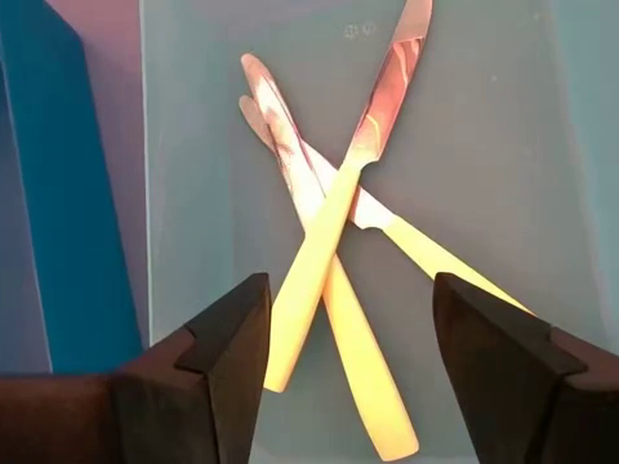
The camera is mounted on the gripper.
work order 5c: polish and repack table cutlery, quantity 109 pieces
### Is the translucent teal tray at (569, 154) left or right of the gripper, and by how much?
Right by 11.0 cm

### Find the depth of the translucent teal tray at (569, 154).
Roughly 19.4 cm

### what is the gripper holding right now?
nothing, it looks empty

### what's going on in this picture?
three table knives with yellow handles and shiny blades lie crossed on a translucent bluish surface, with dark gripper fingers reaching in from the bottom.

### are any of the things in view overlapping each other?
yes, they cross over

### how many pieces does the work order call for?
109 pieces

